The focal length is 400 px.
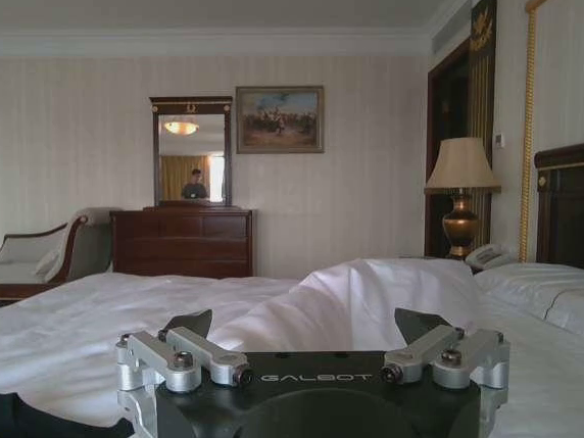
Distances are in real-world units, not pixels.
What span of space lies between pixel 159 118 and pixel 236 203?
1.021m

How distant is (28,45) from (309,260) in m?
3.227

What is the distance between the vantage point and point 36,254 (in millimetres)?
3537

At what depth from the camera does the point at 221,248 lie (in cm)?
323.4

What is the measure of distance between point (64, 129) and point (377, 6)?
2915 millimetres

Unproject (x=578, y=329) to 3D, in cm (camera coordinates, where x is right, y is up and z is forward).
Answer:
(82.1, -31.7, 116.0)

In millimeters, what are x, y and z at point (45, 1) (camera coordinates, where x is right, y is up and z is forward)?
(-1889, 1667, 3038)

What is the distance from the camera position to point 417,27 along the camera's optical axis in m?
3.583

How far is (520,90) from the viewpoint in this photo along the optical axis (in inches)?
87.45

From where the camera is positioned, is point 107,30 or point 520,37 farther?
point 107,30

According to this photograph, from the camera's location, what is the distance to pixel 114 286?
1.506 meters

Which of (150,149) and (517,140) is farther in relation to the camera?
(150,149)

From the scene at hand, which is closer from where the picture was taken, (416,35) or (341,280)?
(341,280)

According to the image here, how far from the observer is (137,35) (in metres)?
3.596

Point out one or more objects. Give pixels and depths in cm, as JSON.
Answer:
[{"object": "clothes", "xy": [16, 434], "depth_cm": 54.8}]

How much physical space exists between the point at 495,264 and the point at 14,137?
4.030 meters

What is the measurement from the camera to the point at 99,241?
10.644 feet

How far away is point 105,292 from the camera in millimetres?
1420
